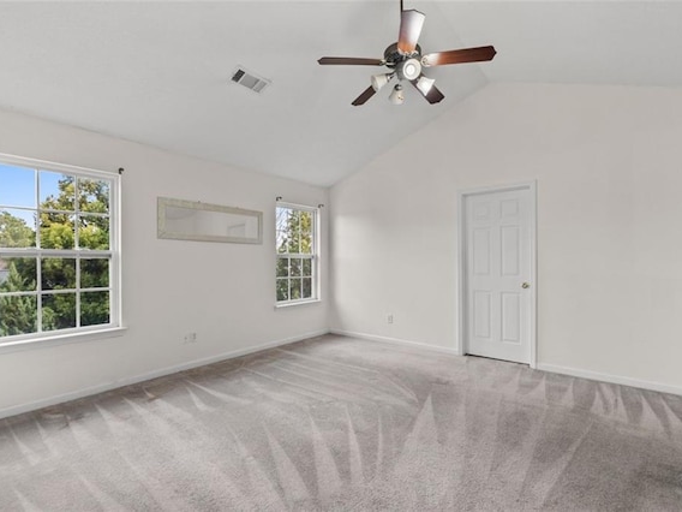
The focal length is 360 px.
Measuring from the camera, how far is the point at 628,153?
345 cm

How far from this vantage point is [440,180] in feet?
15.5

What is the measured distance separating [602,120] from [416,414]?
3.40 metres

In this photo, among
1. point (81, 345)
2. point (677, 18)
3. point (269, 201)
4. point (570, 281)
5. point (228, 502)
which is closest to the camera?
point (228, 502)

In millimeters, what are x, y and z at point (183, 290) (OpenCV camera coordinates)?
(-1756, 380, 3954)

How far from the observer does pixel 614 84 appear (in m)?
3.49

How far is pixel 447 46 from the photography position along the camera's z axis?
341cm

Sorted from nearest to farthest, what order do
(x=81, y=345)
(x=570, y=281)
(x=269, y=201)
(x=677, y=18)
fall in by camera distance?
(x=677, y=18) → (x=81, y=345) → (x=570, y=281) → (x=269, y=201)

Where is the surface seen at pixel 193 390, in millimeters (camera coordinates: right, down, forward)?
(-1402, 1275, 3390)

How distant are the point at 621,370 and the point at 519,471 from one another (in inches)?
86.5

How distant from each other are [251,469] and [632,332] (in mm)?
3634

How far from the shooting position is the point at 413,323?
16.2ft

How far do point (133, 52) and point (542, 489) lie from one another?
3.87 metres

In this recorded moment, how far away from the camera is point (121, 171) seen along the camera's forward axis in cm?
345

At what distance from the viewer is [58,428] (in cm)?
263

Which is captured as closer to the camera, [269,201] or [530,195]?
[530,195]

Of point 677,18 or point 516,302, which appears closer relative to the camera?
point 677,18

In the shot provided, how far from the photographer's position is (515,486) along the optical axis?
197cm

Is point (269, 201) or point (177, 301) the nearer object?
point (177, 301)

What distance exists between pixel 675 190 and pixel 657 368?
165 centimetres

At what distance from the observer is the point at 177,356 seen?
3.91 metres

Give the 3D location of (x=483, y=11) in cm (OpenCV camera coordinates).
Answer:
(113, -194, 283)

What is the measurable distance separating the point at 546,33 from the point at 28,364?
4984 millimetres
